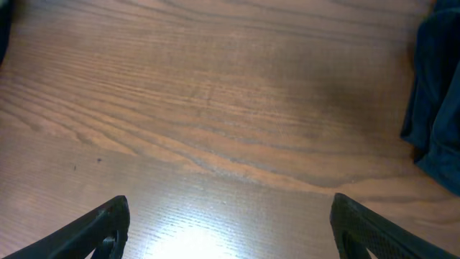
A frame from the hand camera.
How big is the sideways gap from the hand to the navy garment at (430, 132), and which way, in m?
0.206 m to the right

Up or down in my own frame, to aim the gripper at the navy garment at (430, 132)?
down

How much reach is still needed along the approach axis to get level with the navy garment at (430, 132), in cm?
~14.3 cm

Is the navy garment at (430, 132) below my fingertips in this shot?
no

